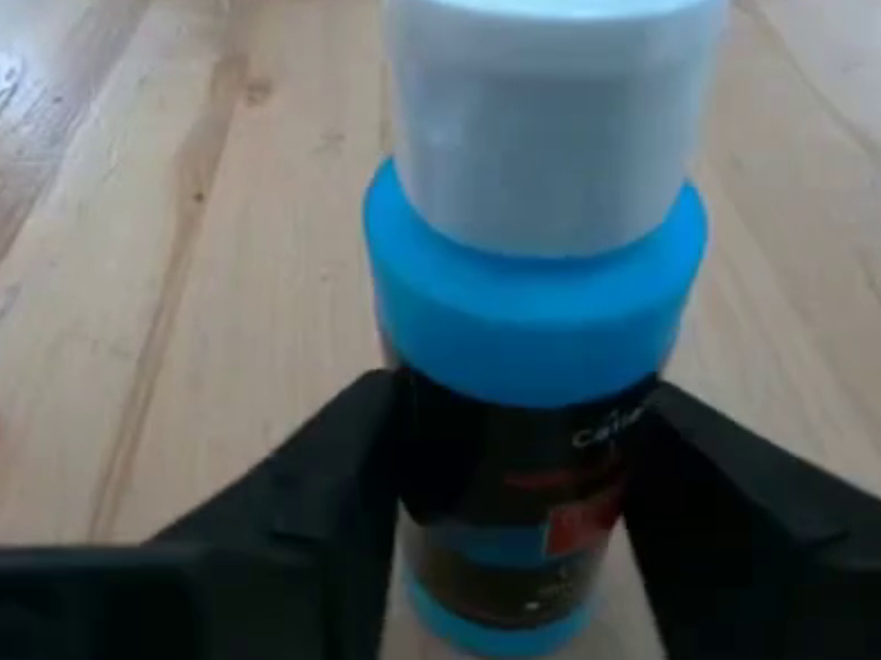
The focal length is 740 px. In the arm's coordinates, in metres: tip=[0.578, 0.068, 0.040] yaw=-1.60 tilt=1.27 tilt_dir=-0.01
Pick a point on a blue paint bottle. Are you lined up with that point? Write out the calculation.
Blue paint bottle: at (539, 201)
Spot straight below the gripper: (501, 516)
Offset right in the image ≈ 0.001 m
Offset up in the image ≈ -0.024 m (measured in the arm's xy plane; from this camera angle, the point appears above the landing spot)
Image right, in the arm's axes = (cos(yaw), sin(yaw)) = (cos(-1.60), sin(-1.60)) = (-0.029, -1.000)
Image up, in the arm's axes = (-sin(yaw), cos(yaw)) = (1.000, -0.029)
Move = offset right · image right + offset up · image up = 0.001 · (-0.029, -1.000) + (-0.024) · (1.000, -0.029) = (-0.024, 0.000) m
Target = tip + move = (0.578, 0.068) + (-0.024, 0.000) = (0.554, 0.068) m
Distance to move = √((-0.024)² + 0.000²) = 0.024 m
Lined up (within 0.02 m)? 0.024 ≥ 0.02, so no
